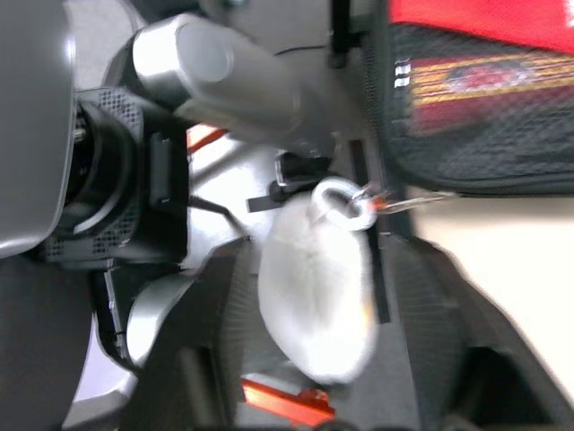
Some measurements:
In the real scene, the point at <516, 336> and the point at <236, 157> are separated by 97.6 cm, point to point.
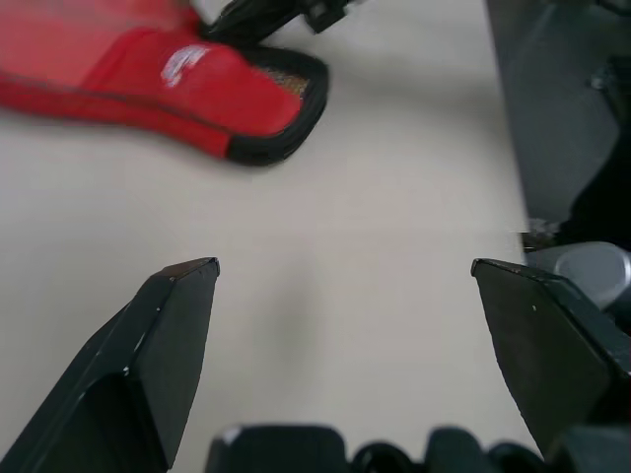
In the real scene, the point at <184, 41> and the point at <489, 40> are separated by 26.2 cm, point to point.
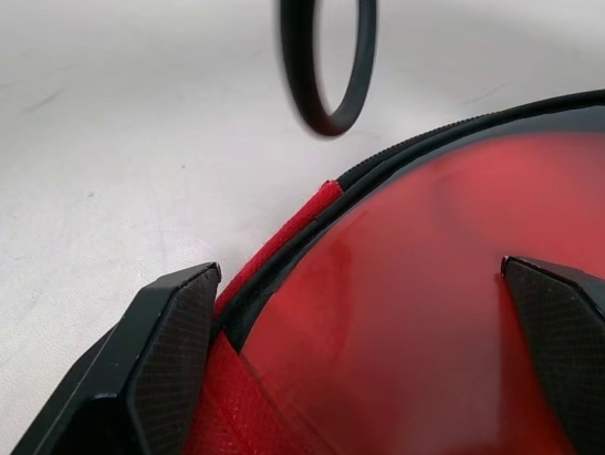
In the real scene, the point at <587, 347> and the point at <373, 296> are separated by 4.3 cm, point to point.
